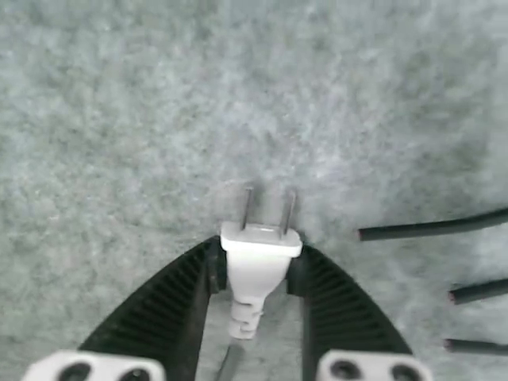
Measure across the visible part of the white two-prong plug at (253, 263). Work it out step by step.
Physical size ≈ 2.0 cm
Endpoints: (227, 266), (291, 259)
Apparent size = sqrt((291 - 227)^2 + (266 - 259)^2) = 64 px
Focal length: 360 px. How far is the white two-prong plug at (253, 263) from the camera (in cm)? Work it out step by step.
Depth = focal length * physical size / apparent size = 360 * 2.0 / 64 = 11.2 cm
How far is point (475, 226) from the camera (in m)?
0.114
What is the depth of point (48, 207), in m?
0.109
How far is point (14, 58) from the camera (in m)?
0.090
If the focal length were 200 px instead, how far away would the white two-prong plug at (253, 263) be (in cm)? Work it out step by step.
Depth = focal length * physical size / apparent size = 200 * 2.0 / 64 = 6.2 cm
